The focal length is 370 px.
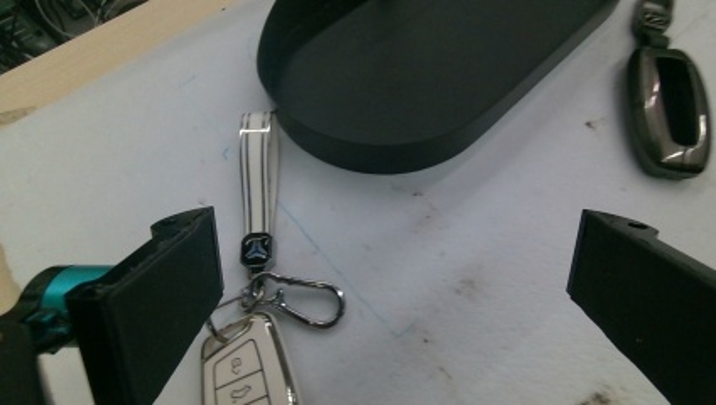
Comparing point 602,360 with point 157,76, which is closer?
point 602,360

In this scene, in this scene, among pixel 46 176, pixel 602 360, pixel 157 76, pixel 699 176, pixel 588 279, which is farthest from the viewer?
pixel 157 76

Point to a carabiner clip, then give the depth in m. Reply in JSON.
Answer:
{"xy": [298, 297], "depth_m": 0.179}

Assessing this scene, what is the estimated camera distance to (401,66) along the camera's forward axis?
0.787 feet

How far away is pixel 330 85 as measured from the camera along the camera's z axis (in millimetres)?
235

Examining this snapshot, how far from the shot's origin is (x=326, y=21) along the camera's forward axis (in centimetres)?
26.0

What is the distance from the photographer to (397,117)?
22.2 centimetres

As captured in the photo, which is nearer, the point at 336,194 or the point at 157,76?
the point at 336,194

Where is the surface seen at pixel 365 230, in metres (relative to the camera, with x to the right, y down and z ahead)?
(0.005, 0.015, 0.193)

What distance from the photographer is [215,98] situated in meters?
0.237

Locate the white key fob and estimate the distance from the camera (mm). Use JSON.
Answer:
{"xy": [247, 368], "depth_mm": 153}

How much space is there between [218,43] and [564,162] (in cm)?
24.1

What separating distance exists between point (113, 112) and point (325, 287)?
18.5 centimetres

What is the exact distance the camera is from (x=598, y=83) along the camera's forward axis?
0.229 metres

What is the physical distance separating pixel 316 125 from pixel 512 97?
11.5cm

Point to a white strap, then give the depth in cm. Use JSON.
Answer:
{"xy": [257, 178], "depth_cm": 19.2}

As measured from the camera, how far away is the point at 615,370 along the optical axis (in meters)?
0.160

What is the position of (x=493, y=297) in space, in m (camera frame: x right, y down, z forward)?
(0.066, 0.047, 0.176)

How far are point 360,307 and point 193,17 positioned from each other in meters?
0.274

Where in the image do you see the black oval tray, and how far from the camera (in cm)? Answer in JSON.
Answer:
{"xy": [439, 76], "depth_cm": 23.5}

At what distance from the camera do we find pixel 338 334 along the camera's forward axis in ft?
0.564
